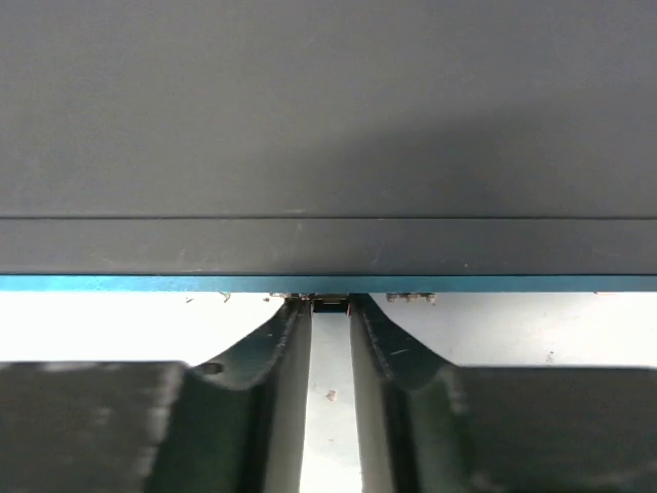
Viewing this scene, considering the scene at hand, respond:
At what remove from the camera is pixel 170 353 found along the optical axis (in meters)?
0.156

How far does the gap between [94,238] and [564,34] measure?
14.4 centimetres

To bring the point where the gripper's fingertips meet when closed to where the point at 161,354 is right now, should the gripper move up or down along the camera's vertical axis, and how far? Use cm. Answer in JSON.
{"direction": "down", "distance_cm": 2.4}

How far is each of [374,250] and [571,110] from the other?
0.068m

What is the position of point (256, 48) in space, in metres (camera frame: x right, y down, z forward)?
(-0.021, -0.055, 0.109)

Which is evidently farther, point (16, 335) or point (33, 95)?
point (16, 335)

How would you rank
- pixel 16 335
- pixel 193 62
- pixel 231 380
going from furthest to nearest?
pixel 16 335, pixel 193 62, pixel 231 380

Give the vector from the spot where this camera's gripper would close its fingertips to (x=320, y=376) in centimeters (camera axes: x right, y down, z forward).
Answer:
(-0.4, 3.2, 0.5)

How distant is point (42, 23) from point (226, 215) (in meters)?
0.072

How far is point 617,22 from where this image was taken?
0.111m

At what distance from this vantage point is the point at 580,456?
0.030m

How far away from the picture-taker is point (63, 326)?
0.502 feet

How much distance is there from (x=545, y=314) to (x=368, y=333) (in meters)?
0.094

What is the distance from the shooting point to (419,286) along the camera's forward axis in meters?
0.115

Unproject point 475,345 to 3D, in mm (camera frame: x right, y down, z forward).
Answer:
(55, 37, 155)

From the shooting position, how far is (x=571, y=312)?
0.155m

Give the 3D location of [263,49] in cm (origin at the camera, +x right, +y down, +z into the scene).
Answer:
(-1.9, -5.5, 10.9)

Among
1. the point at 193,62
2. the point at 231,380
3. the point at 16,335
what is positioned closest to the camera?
the point at 231,380

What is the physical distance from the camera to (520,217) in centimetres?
11.3

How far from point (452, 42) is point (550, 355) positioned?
121 millimetres

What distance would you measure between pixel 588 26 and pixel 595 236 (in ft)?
0.194

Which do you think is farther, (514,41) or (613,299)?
(613,299)

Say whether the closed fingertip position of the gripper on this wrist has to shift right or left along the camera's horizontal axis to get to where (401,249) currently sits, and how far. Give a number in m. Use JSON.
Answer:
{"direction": "right", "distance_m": 0.021}

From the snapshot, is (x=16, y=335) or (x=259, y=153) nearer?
(x=259, y=153)

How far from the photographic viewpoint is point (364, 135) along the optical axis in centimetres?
11.1

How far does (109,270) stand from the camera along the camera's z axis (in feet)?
0.377

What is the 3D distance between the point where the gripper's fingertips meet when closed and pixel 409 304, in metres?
0.031
